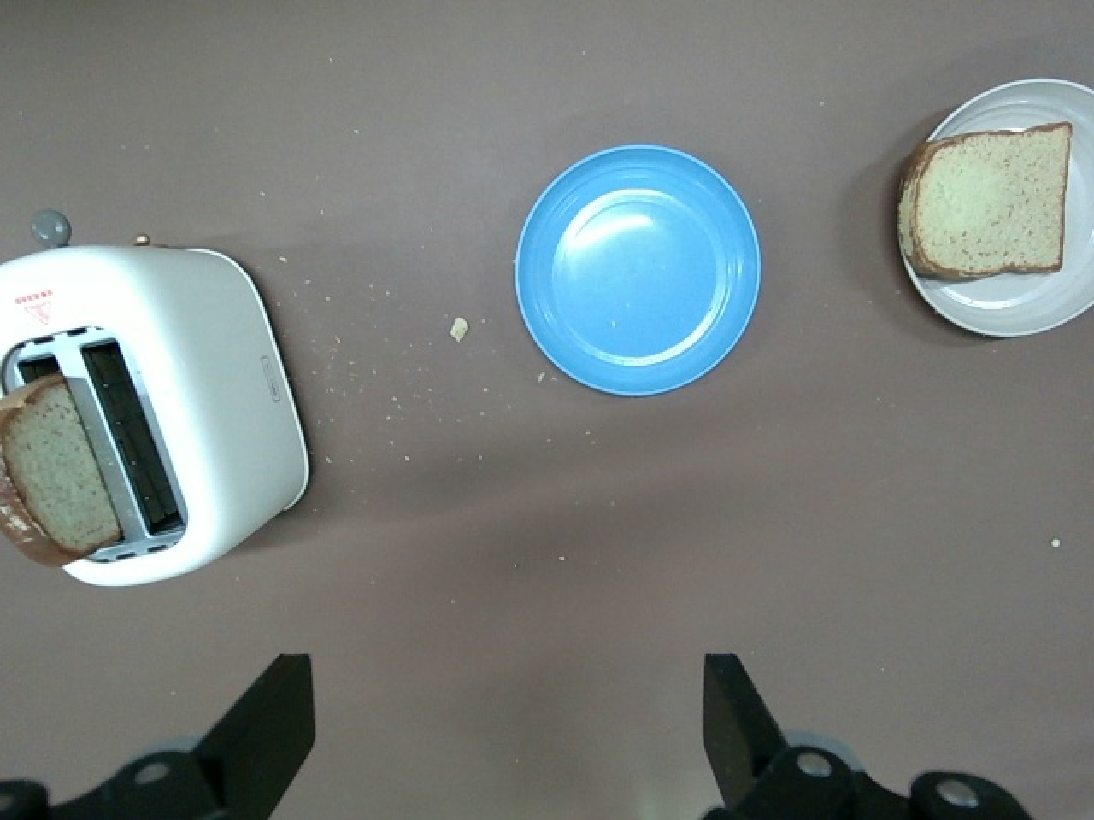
Prompt: To get to the bread slice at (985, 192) in this view, which way must the blue plate at (640, 246) slide, left or right?
Response: right

Prompt: In the robot's view, is the blue plate at (640, 246) narrower than 11 inches?
Response: yes

Prompt: To bring the toaster over to the bread slice, does the robot need to move it down or up in the image?
Response: up

